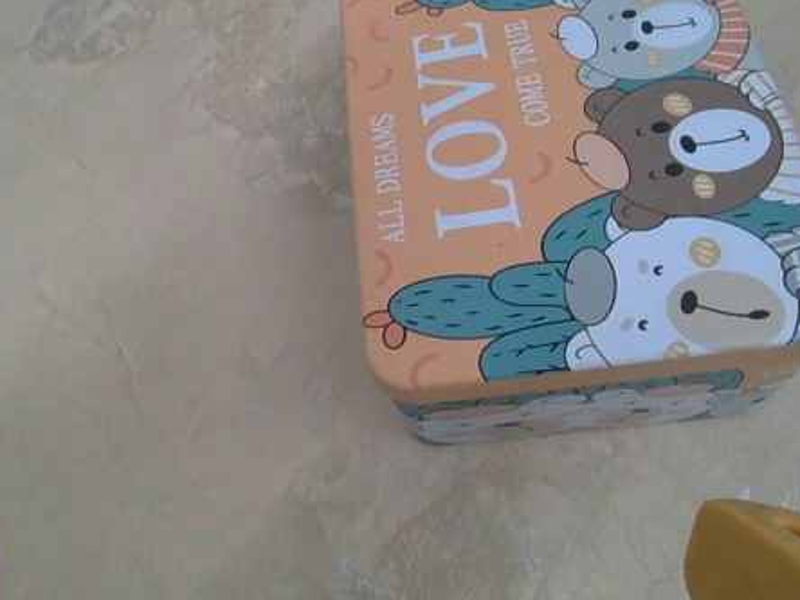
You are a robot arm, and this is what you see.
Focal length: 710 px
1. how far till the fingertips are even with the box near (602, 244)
about 4.5 inches
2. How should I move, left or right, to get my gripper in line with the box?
right
